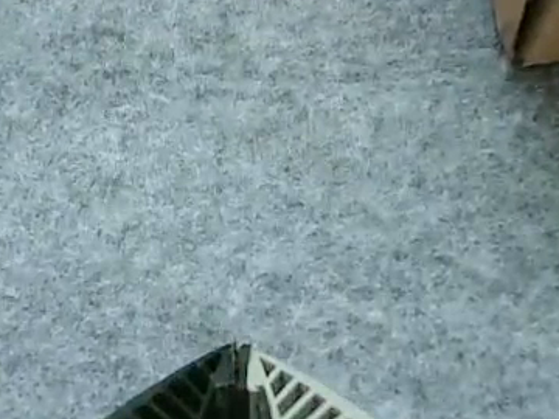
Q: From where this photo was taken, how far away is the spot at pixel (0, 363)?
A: About 145 mm from the camera.
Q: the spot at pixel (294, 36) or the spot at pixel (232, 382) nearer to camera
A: I'd say the spot at pixel (232, 382).
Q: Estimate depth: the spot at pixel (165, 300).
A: Somewhere near 145 mm.
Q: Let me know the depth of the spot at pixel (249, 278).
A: It's roughly 144 mm from the lens.
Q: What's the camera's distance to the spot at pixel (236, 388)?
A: That's 120 mm.
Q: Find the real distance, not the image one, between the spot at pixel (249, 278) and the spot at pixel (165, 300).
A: That's roughly 18 mm.
